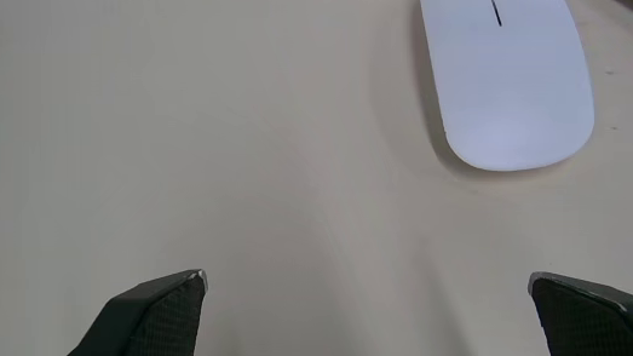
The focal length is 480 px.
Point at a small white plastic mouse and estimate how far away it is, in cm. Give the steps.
Pixel: (505, 45)
Opposite edges: (434, 80), (582, 52)
Size in pixels = √((582 - 434)² + (80 - 52)²) = 151 px
True size ≈ 5.6 cm
Distance from the camera = focal length · true size / size in pixels = 480 · 5.6 / 151 = 17.8 cm
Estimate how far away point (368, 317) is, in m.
0.167
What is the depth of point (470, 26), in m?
0.199
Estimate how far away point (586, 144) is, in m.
0.185
